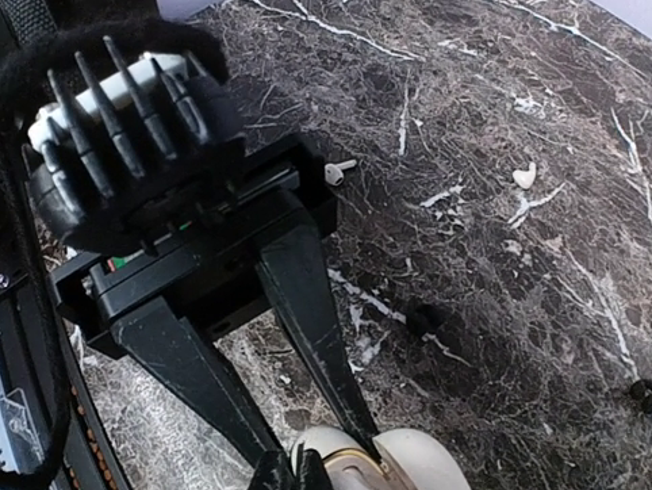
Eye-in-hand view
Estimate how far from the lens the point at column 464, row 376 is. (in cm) 29.4 centimetres
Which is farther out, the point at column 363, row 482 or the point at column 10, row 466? The point at column 10, row 466
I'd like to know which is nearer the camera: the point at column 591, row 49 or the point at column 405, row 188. The point at column 405, row 188
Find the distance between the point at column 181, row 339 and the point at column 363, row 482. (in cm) 6.4 centimetres
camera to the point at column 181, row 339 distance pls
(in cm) 12.5 centimetres
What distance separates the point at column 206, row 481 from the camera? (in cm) 27.5 centimetres
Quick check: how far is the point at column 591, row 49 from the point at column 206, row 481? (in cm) 56.1 centimetres
